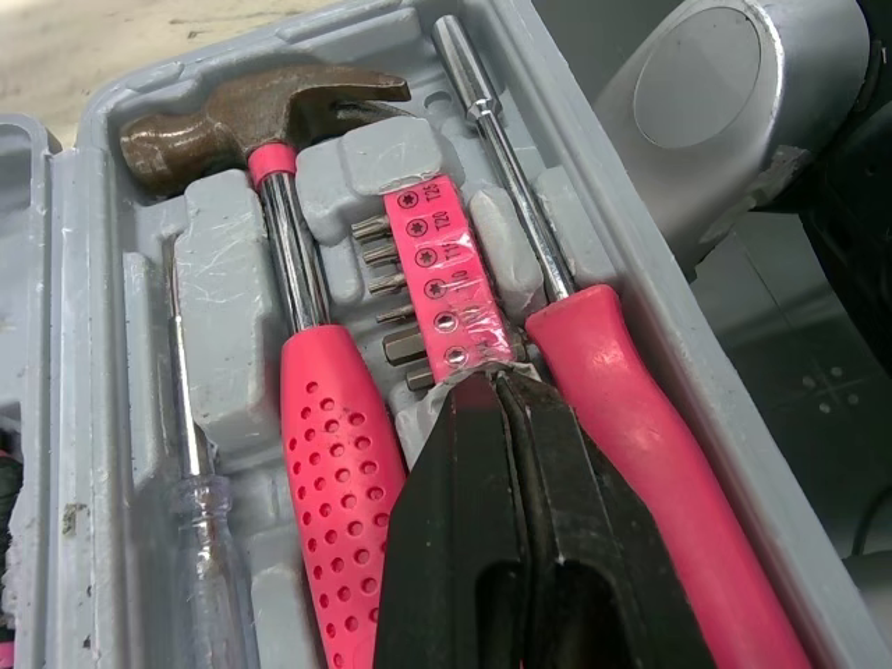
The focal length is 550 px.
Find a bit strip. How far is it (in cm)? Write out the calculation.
Location: (442, 278)
Edges: (408, 288), (483, 265)
Span in pixels = √((483 − 408)² + (288 − 265)²) = 78 px
Physical span ≈ 1.6 cm
Depth = focal length × physical span / span in pixels = 550 × 1.6 / 78 = 11.3 cm
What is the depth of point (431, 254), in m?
0.116
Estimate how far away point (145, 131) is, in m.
0.138
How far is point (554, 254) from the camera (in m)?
0.120
